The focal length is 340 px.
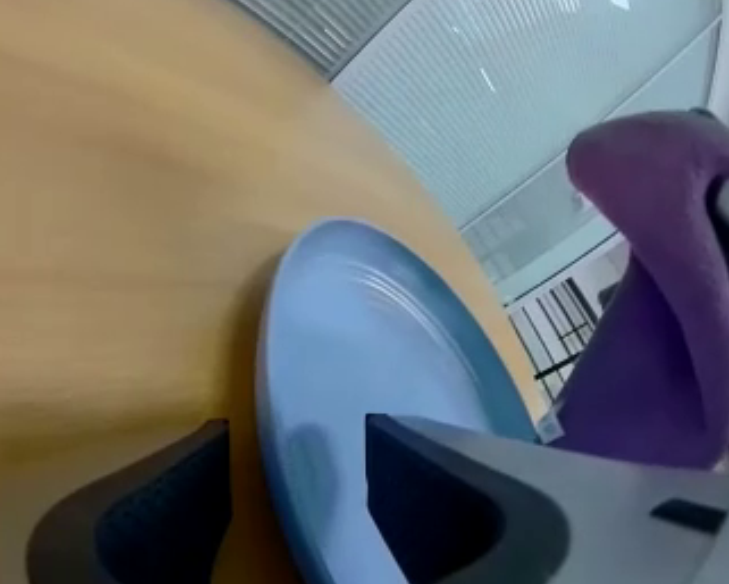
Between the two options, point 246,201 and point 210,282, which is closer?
point 210,282

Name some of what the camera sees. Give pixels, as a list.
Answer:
- plate (369, 355)

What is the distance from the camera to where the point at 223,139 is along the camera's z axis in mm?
212

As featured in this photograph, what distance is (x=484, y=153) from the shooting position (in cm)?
125.7

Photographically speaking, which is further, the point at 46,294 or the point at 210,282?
the point at 210,282

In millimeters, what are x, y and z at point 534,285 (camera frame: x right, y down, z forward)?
(1520, -40, 3017)

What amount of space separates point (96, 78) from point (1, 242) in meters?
0.134

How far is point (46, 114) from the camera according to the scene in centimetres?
10.0

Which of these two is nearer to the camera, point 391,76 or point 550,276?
point 391,76

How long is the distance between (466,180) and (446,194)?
10.0 centimetres

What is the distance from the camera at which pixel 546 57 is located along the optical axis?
94.1cm

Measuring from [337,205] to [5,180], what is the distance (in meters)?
0.248

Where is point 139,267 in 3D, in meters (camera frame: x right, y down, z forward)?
(-0.085, -0.008, 0.113)

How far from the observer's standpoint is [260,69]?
0.374m

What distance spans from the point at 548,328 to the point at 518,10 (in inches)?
129.23

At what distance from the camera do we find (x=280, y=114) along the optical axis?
33.0cm

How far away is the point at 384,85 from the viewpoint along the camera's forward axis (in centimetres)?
85.7

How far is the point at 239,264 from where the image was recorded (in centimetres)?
16.1
